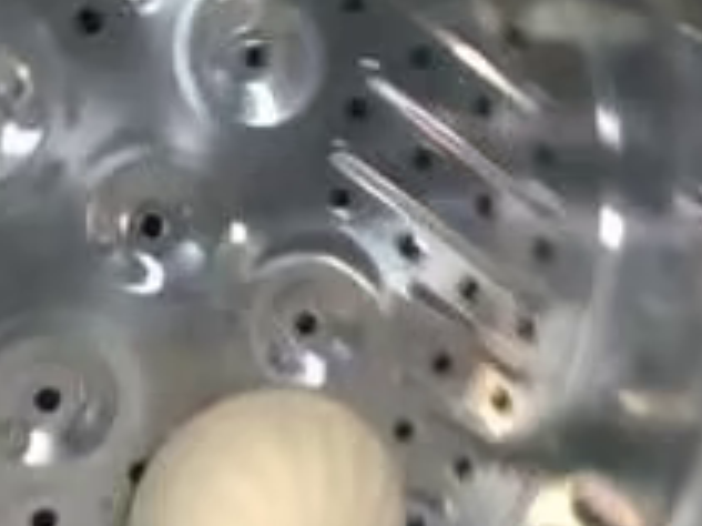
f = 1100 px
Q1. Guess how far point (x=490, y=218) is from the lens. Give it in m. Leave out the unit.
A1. 0.317

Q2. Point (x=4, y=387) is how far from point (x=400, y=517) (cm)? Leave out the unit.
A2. 10.8

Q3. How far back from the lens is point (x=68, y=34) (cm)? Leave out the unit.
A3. 27.2

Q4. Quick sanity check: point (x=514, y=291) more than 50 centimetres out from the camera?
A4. nope

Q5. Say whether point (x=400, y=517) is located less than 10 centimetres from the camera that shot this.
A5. nope

